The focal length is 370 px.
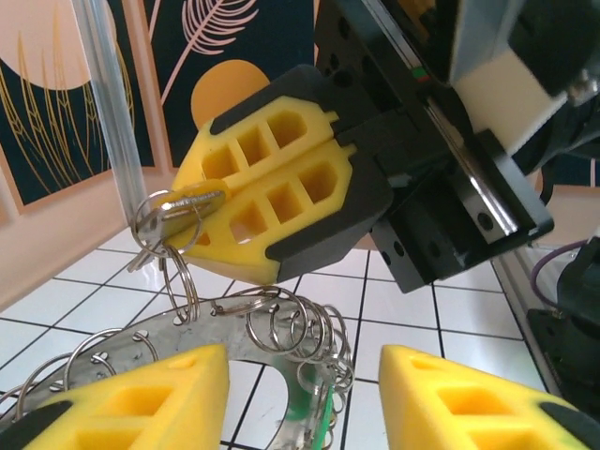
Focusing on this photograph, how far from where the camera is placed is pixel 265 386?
396 mm

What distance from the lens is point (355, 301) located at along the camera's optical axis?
1.726 ft

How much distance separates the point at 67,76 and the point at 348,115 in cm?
72.7

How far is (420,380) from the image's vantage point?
0.072m

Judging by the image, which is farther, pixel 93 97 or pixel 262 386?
pixel 93 97

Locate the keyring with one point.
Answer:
(191, 302)

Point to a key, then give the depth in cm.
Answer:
[192,200], 9.9 cm

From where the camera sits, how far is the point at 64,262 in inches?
25.51

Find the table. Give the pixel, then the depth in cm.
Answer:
[403, 309], 50.6 cm

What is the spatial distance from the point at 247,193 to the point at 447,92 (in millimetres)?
68

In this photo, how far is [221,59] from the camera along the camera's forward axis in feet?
2.186

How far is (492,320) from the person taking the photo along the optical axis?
48.2 centimetres

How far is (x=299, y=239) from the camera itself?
0.103 m

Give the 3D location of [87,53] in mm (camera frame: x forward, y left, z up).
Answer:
(685, 393, 323)

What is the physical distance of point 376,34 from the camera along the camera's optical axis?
112mm

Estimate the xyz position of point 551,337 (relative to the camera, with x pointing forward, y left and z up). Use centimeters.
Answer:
(42.5, -29.4, -12.7)

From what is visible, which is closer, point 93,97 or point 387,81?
point 387,81

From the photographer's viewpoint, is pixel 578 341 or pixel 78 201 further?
pixel 78 201

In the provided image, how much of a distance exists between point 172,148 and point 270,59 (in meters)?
0.276

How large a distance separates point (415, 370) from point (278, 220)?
0.189 ft
